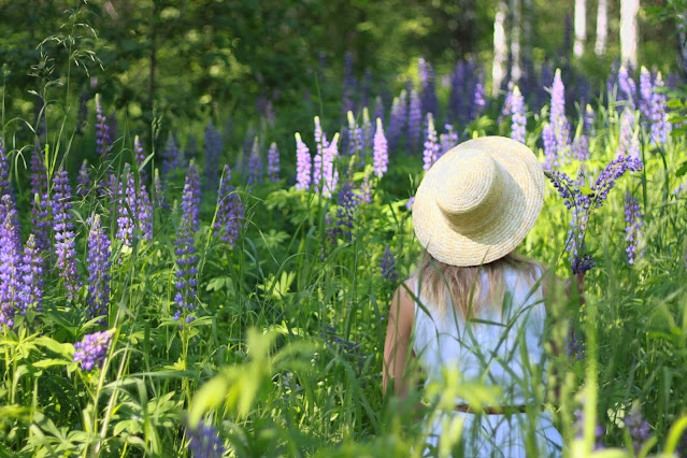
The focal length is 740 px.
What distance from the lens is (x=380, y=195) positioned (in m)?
4.78

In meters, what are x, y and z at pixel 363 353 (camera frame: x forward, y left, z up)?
(3.03, -0.08, -0.51)

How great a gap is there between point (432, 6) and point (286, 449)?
16.0 meters

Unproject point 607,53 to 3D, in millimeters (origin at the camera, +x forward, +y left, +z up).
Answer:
(19234, -6889, 4579)

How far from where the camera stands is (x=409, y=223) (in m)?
4.18

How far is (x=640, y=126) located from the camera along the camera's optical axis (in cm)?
575

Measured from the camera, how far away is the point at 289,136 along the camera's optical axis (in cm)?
686

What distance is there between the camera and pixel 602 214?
3604mm

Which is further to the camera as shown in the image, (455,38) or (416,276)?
(455,38)

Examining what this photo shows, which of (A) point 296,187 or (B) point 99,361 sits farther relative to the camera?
(A) point 296,187

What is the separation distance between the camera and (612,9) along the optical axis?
31.2m

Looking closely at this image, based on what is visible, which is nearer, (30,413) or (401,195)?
(30,413)

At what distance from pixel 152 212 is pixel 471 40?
1041 cm

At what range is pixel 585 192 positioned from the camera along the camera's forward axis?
2.70m

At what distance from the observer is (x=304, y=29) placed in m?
7.53

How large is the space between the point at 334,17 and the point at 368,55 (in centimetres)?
87

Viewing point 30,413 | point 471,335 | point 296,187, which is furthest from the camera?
point 296,187

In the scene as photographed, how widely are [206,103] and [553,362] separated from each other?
17.0 feet

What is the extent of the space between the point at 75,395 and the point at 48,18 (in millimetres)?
4481

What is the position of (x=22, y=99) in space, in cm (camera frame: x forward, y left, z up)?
(598, 260, 105)

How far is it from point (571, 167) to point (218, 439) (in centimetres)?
365

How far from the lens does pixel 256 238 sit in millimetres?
4379

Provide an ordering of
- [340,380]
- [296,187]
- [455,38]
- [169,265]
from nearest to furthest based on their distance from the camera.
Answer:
[340,380] → [169,265] → [296,187] → [455,38]
